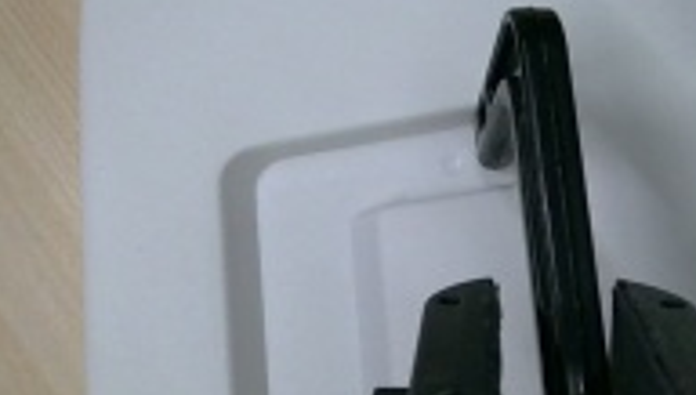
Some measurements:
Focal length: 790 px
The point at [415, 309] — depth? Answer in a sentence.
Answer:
The distance between the lens and the point at [415, 309] is 14.6 cm.
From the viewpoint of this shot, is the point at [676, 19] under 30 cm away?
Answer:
yes
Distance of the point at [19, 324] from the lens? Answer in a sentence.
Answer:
The point at [19, 324] lies at roughly 20.6 cm from the camera.
